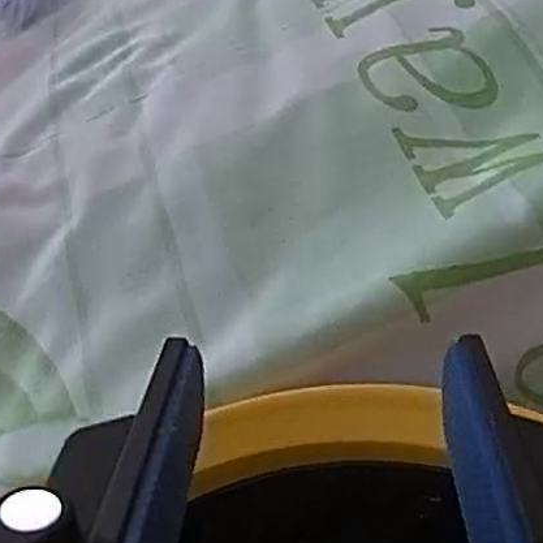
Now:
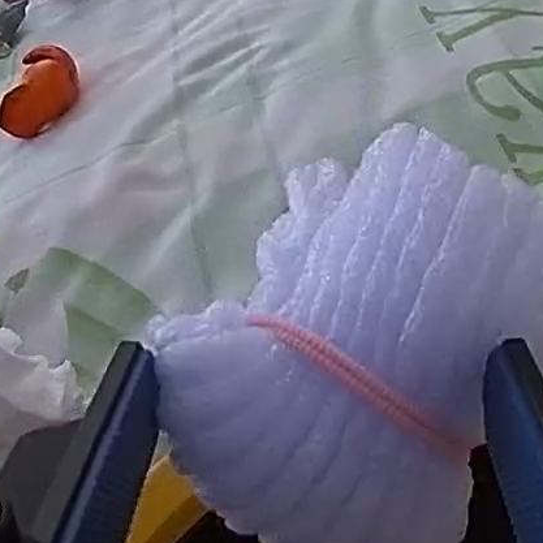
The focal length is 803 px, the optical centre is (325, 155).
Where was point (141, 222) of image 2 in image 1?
[14, 243]
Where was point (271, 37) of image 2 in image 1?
[150, 32]
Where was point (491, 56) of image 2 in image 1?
[385, 41]
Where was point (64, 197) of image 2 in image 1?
out of view
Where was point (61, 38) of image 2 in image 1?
out of view
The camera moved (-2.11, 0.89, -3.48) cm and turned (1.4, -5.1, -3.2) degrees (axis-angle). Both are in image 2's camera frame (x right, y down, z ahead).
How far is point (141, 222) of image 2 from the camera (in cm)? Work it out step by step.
Match in image 1: (14, 243)
Lens distortion: too large to triangulate
Depth ≈ 38.7 cm
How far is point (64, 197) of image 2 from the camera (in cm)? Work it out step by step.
Match in image 1: out of view, so can't triangulate
Depth ≈ 40.8 cm
